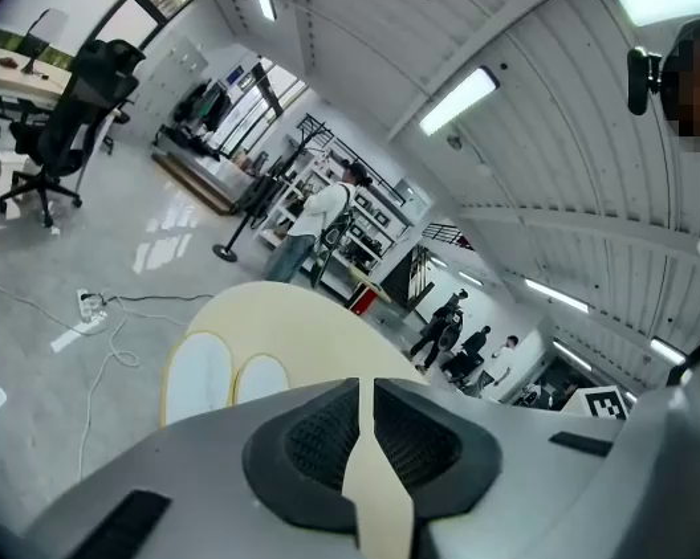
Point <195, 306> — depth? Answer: 135.3 cm
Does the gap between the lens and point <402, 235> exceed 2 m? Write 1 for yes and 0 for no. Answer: 1
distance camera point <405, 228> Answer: 382.6 cm
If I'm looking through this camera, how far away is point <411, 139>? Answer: 303.4 cm
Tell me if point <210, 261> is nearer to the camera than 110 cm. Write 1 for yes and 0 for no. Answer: 0
